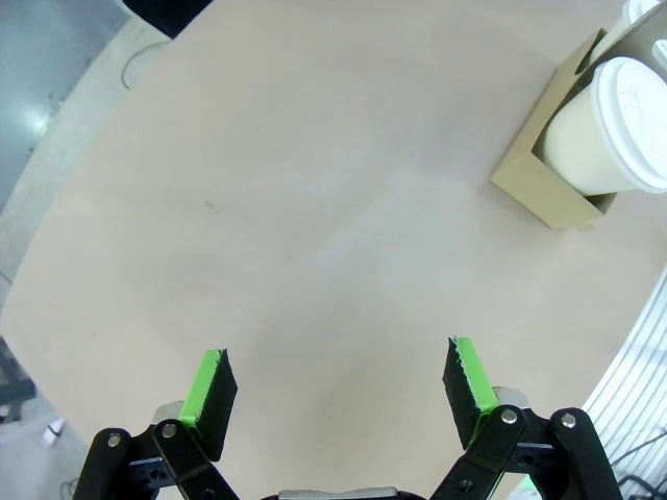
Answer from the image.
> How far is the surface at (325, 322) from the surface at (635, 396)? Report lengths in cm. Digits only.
54.6
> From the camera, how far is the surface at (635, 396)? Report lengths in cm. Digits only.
44.9
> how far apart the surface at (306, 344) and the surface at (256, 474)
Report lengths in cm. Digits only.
15.2
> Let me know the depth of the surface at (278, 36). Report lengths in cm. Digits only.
35.5
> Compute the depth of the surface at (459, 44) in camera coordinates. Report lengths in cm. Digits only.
34.4
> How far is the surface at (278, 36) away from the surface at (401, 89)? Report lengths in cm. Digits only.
14.4
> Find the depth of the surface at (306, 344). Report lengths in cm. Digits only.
34.0
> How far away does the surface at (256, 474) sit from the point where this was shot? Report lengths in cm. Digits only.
33.5
